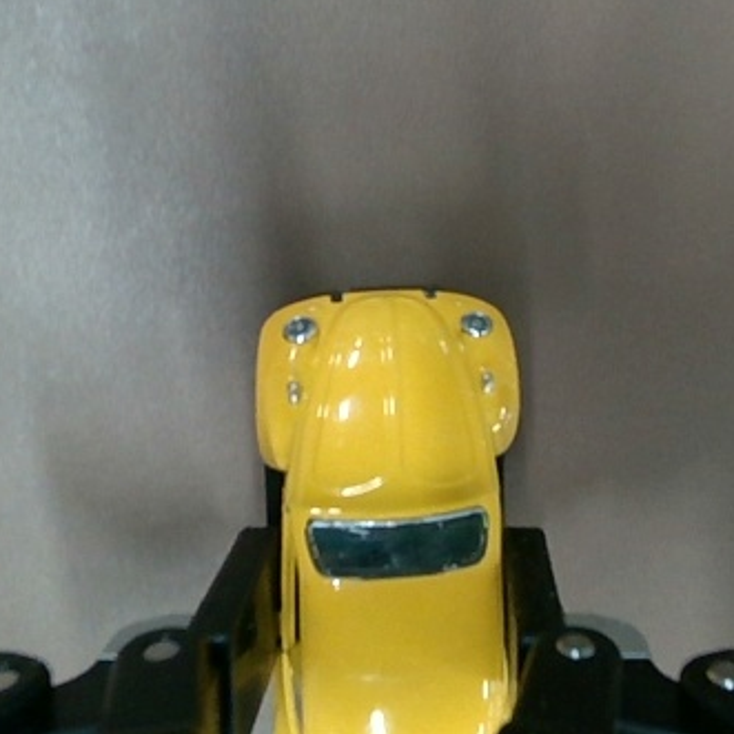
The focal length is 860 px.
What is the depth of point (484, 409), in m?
0.151
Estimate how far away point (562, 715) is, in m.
0.097
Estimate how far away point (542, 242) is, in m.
0.171
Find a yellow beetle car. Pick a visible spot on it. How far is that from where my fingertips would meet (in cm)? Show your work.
Where the fingertips would meet: at (389, 574), depth: about 16.4 cm
Yellow beetle car: at (384, 389), depth: about 14.3 cm
Forward = object depth - fingertip depth = 14.3 - 16.4 = -2.1 cm
Right of the fingertips: about 0.1 cm
Down from the fingertips: about -3.9 cm
Straight-line distance = sqrt(forward^2 + right^2 + down^2) = sqrt((-2.1)^2 + 0.1^2 + (-3.9)^2) = 4.4 cm
